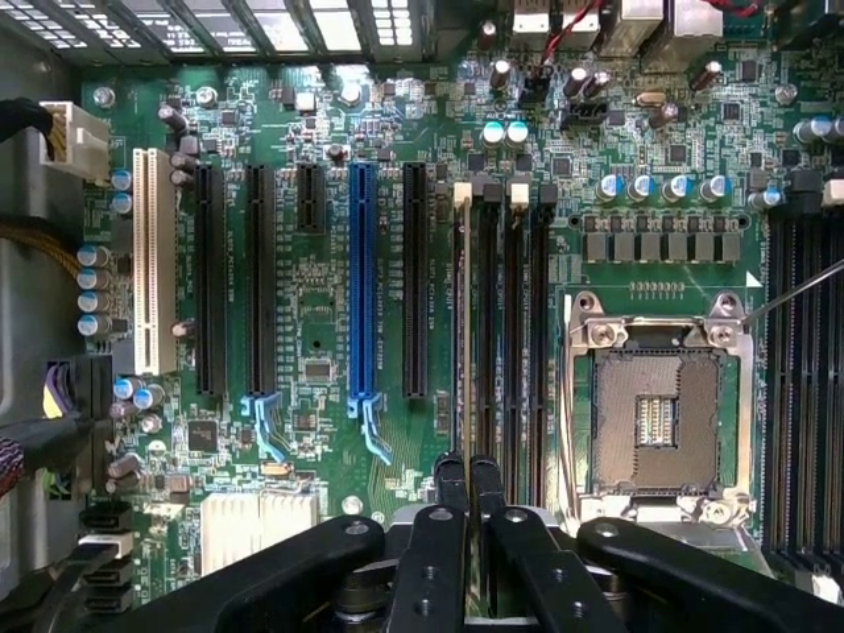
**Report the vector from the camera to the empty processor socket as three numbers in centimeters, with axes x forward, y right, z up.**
(20.4, 9.3, -3.9)

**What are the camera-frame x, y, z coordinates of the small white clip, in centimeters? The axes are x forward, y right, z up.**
(18.8, 1.5, 4.6)

